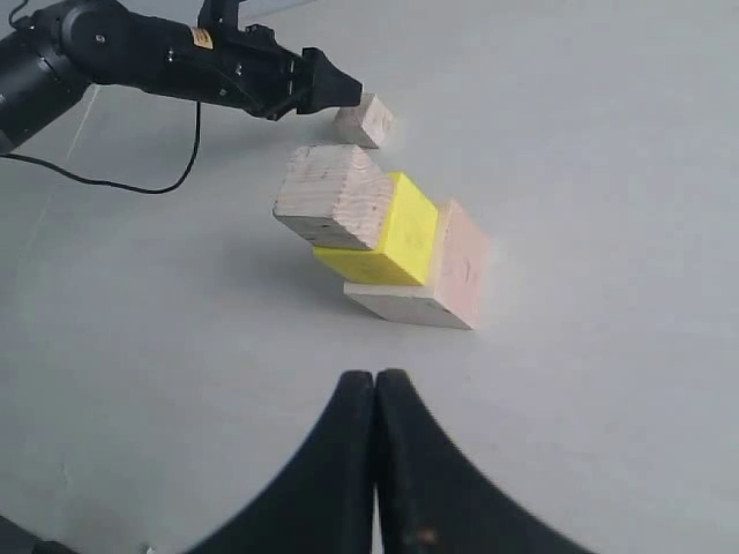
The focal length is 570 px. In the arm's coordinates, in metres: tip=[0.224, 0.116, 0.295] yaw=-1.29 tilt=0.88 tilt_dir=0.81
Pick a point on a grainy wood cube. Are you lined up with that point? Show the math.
Grainy wood cube: pixel (335, 196)
Spot straight below the gripper: (615, 462)
Offset right in the image ≈ -0.104 m
Offset up in the image ≈ 0.137 m
Image right, in the arm's axes = (cos(yaw), sin(yaw)) = (cos(-1.29), sin(-1.29)) = (0.277, -0.961)
Image up, in the arm's axes = (-sin(yaw), cos(yaw)) = (0.961, 0.277)
Move = offset right × image right + offset up × image up = -0.104 × (0.277, -0.961) + 0.137 × (0.961, 0.277) = (0.103, 0.138) m
New position = tip + move = (0.224, 0.116) + (0.103, 0.138) = (0.327, 0.254) m
Length of the move = √(0.103² + 0.138²) = 0.172 m
Lined up (within 0.02 m)? 0.172 ≥ 0.02, so no
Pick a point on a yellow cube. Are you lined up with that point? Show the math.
Yellow cube: pixel (398, 260)
Spot straight below the gripper: (615, 462)
Offset right in the image ≈ -0.098 m
Offset up in the image ≈ 0.120 m
Image right, in the arm's axes = (cos(yaw), sin(yaw)) = (cos(-1.29), sin(-1.29)) = (0.277, -0.961)
Image up, in the arm's axes = (-sin(yaw), cos(yaw)) = (0.961, 0.277)
Move = offset right × image right + offset up × image up = -0.098 × (0.277, -0.961) + 0.120 × (0.961, 0.277) = (0.088, 0.127) m
New position = tip + move = (0.224, 0.116) + (0.088, 0.127) = (0.312, 0.243) m
Length of the move = √(0.088² + 0.127²) = 0.155 m
Lined up (within 0.02 m)? 0.155 ≥ 0.02, so no
